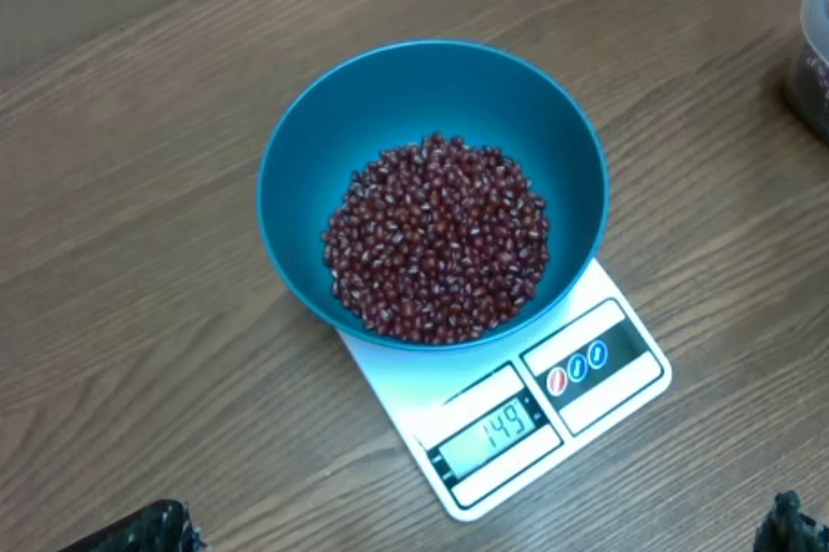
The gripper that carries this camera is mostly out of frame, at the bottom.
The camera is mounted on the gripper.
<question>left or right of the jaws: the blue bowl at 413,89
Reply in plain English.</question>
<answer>The blue bowl at 413,89 is positioned to the gripper's left.</answer>
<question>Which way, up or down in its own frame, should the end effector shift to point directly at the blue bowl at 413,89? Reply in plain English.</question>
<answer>In the end effector's frame, the vertical direction toward the blue bowl at 413,89 is up.</answer>
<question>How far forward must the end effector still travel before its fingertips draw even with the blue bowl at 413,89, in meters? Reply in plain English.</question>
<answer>In the gripper's forward direction, the gap from the tips to the blue bowl at 413,89 measures 0.282 m.</answer>
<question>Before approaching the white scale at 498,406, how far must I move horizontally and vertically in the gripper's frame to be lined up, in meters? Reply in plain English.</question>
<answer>To center the white scale at 498,406 on the tool axis, the gripper moves 0.009 m right and 0.113 m down.</answer>
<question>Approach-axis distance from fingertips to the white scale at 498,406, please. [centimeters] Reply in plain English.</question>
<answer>The remaining forward travel before the fingers are even with the white scale at 498,406 is 20.7 cm.</answer>
